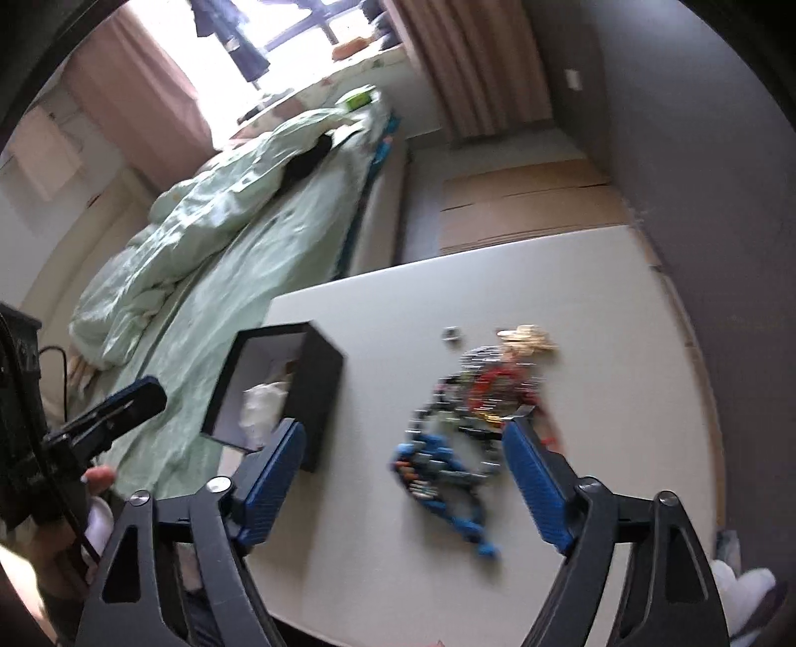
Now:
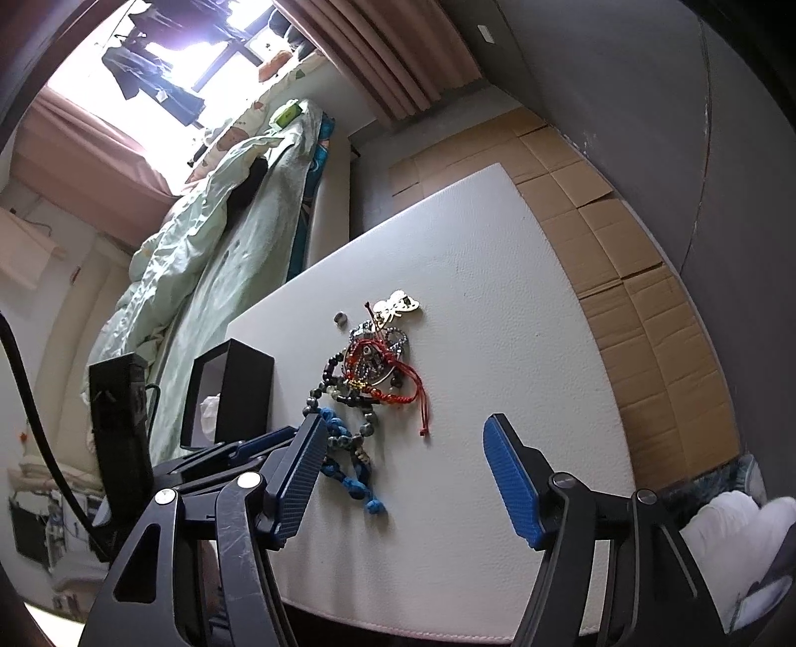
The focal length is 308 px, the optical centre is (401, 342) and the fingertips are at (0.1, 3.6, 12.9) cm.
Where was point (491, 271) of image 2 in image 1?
[627, 330]
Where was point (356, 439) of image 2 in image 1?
[479, 478]
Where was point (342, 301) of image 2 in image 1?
[450, 315]
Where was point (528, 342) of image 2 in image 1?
[658, 405]
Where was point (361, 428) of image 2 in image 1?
[484, 465]
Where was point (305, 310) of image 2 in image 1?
[398, 312]
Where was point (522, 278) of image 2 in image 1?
[654, 345]
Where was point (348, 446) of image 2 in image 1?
[467, 483]
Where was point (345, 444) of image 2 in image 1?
[464, 481]
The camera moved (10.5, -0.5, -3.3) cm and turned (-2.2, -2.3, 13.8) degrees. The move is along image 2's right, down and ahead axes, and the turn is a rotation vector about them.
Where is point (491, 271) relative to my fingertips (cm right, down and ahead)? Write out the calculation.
In image 1: (627, 330)
Lens distortion: too large to triangulate
Depth by eye ≈ 21.0 cm
Right of the camera ≈ 6.4 cm
Down from the camera ≈ -5.1 cm
From the fingertips = (right, down, depth) - fingertips = (6.4, -5.1, 21.0) - (0.1, 3.6, 12.9) = (6.3, -8.7, 8.1) cm
Between the fingers? no
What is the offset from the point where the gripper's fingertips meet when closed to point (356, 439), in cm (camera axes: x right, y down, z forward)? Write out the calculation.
In image 1: (479, 478)
Lens distortion: small
Without the rotation = (479, 478) rotated by (2.2, 2.3, -13.8) degrees = (520, 442)
Disparity in x = 520 - 356 = 164 px
Pixels from centre = 520 - 401 = 119 px
Depth = (focal length × move right - pixels from centre × move ahead) / disparity = (308 × 10.5 - 119 × (-3.3)) / 164 = (3234 - (-392.7)) / 164 = 3626.7 / 164 = 22.1 cm
Right of the camera ≈ -3.4 cm
Down from the camera ≈ 7.3 cm
From the fingertips = (right, down, depth) - fingertips = (-3.4, 7.3, 22.1) - (0.1, 3.6, 12.9) = (-3.5, 3.7, 9.2) cm
Between the fingers? no
